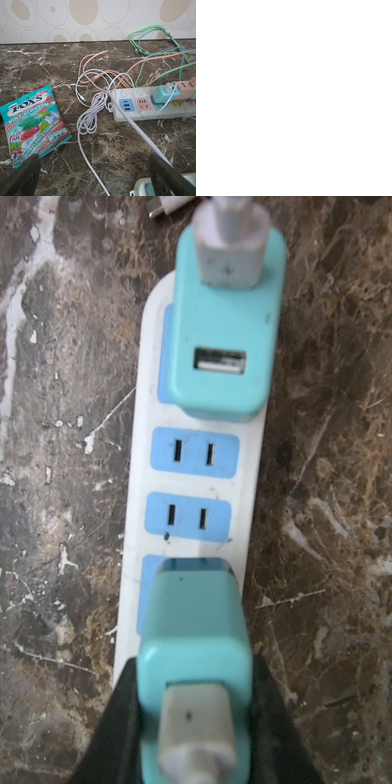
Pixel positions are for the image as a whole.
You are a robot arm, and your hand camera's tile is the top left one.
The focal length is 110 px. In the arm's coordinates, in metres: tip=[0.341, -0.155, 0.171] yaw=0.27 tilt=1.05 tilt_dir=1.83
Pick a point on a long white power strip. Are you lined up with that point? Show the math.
Long white power strip: pixel (175, 110)
Spot straight below the gripper: (91, 169)
Gap right in the image: about 0.204 m
Gap up in the image: about 0.111 m
Image right, in the arm's axes = (cos(yaw), sin(yaw)) = (cos(0.27), sin(0.27)) = (0.964, 0.267)
Image up, in the arm's axes = (-sin(yaw), cos(yaw)) = (-0.267, 0.964)
Move = gap right * image right + gap up * image up = 0.204 * (0.964, 0.267) + 0.111 * (-0.267, 0.964) = (0.167, 0.161) m
New position = tip + move = (0.341, -0.155) + (0.167, 0.161) = (0.508, 0.006) m
Distance to move = sqrt(0.167^2 + 0.161^2) = 0.232 m
Lined up (within 0.02 m)? 0.232 >= 0.02, so no
